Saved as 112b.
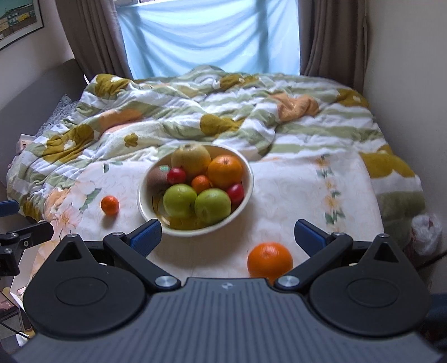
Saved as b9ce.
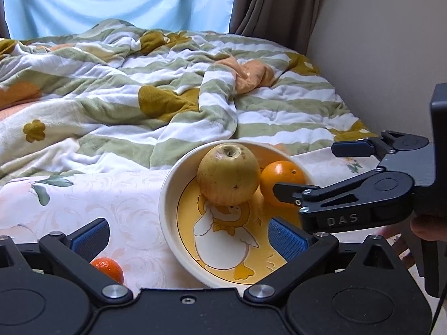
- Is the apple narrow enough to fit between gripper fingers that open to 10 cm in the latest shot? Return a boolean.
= true
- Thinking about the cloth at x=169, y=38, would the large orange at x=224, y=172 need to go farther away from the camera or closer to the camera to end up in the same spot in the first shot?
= farther
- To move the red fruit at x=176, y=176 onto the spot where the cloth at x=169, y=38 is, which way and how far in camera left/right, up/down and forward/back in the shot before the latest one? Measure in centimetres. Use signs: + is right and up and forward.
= [-33.8, 99.8, 95.6]
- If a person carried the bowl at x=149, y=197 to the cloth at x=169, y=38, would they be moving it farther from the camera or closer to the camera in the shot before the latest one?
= farther
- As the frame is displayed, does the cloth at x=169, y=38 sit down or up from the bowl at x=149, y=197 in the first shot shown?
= up
